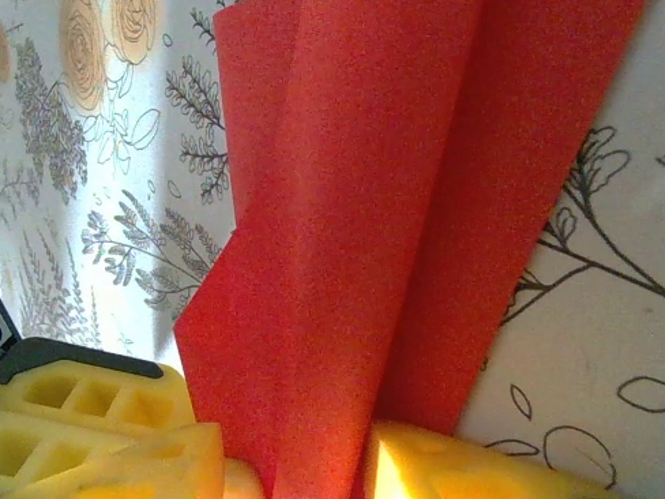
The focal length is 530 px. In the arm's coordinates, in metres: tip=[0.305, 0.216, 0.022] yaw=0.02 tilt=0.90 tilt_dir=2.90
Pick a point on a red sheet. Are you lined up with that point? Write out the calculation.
Red sheet: pixel (292, 321)
Spot straight below the gripper: (295, 447)
Error right in the picture ≈ -0.001 m
Error up in the picture ≈ 0.023 m
Picture right, in the arm's axes = (cos(yaw), sin(yaw)) = (cos(0.02), sin(0.02)) = (1.000, 0.020)
Picture up, in the arm's axes = (-sin(yaw), cos(yaw)) = (-0.020, 1.000)
Move = error right × picture right + error up × picture up = -0.001 × (1.000, 0.020) + 0.023 × (-0.020, 1.000) = (-0.001, 0.023) m
Goal = tip + move = (0.305, 0.216) + (-0.001, 0.023) = (0.304, 0.239) m
Length of the move = √((-0.001)² + 0.023²) = 0.023 m
Lined up (within 0.02 m)? 0.023 ≥ 0.02, so no
